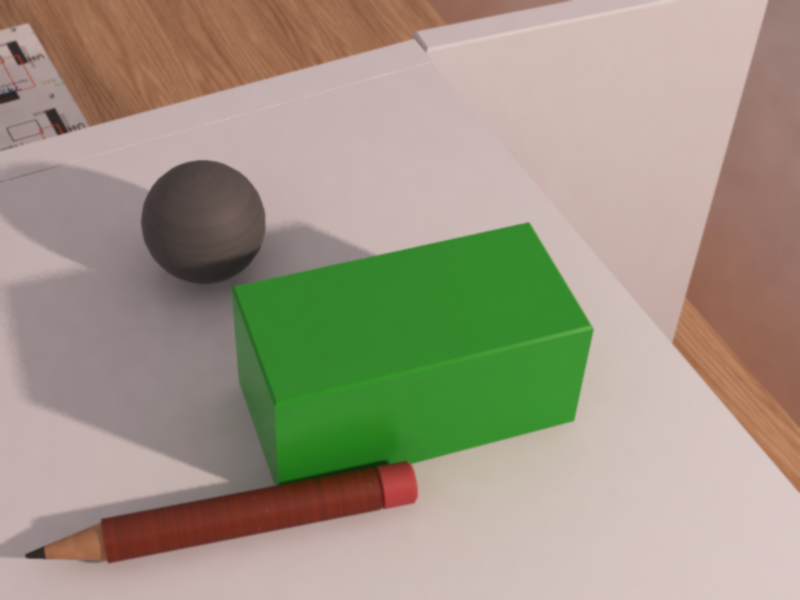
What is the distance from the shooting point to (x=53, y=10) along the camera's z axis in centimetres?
125.8

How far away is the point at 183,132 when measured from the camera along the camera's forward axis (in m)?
0.487

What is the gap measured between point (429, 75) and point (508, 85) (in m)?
0.054

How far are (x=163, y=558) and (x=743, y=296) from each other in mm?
874

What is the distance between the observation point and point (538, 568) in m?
0.364

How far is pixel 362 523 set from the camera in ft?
1.222

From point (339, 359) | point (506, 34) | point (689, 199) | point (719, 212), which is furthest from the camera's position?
point (719, 212)

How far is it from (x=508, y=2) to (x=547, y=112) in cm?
83.4

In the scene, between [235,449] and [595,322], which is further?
[595,322]

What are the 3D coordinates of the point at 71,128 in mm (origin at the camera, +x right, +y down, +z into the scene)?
(-169, -88, 678)

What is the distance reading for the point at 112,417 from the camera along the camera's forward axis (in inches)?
15.56

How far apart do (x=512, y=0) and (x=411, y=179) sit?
0.942m

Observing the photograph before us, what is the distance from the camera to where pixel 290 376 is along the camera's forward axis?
0.352m

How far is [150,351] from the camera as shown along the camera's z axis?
0.414 metres

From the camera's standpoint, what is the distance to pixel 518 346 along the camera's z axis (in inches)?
14.31

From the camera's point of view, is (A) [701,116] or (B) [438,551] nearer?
(B) [438,551]

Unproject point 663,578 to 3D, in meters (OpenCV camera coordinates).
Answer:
(0.073, 0.077, 0.364)
